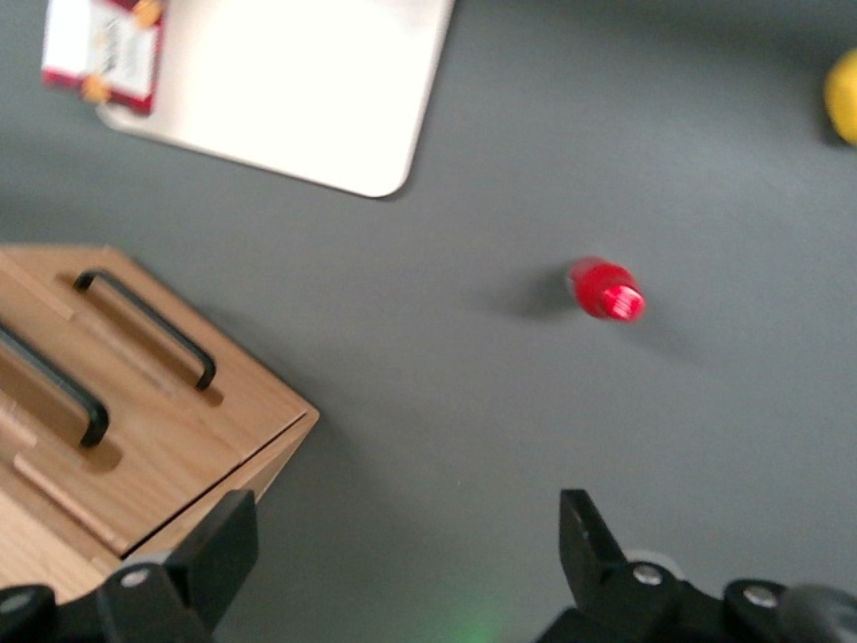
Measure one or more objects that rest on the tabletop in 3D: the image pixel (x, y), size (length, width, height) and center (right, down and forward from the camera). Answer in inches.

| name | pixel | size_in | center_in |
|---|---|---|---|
| red bottle | [603, 288] | [1.7, 1.6, 7.4] | [6.1, -1.4, 18.8] |

